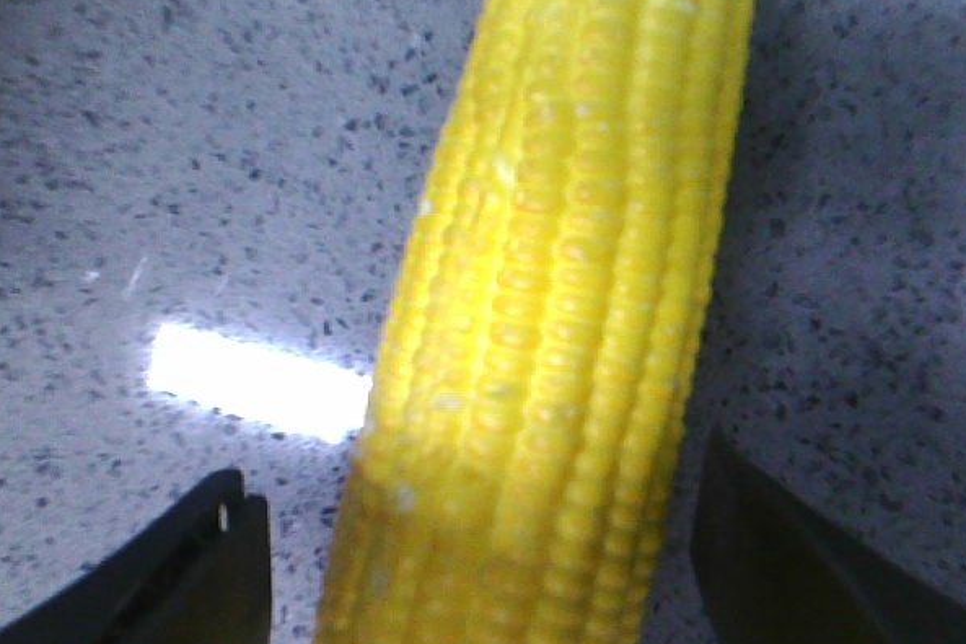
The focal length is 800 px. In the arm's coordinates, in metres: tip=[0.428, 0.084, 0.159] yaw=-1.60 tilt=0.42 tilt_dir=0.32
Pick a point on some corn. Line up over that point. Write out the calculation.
Corn: at (496, 543)
Where the gripper would land: (481, 524)
Offset right in the picture ≈ 0.002 m
Offset up in the picture ≈ -0.002 m
Picture right, in the arm's axes = (cos(yaw), sin(yaw)) = (cos(-1.60), sin(-1.60)) = (-0.029, -1.000)
Picture up, in the arm's axes = (-sin(yaw), cos(yaw)) = (1.000, -0.029)
Move = offset right * picture right + offset up * picture up = 0.002 * (-0.029, -1.000) + (-0.002) * (1.000, -0.029) = (-0.002, -0.002) m
Goal = tip + move = (0.428, 0.084) + (-0.002, -0.002) = (0.426, 0.082) m
Length of the move = sqrt((-0.002)^2 + (-0.002)^2) = 0.003 m
Lined up before moving (within 0.02 m)? 0.003 < 0.02, so yes
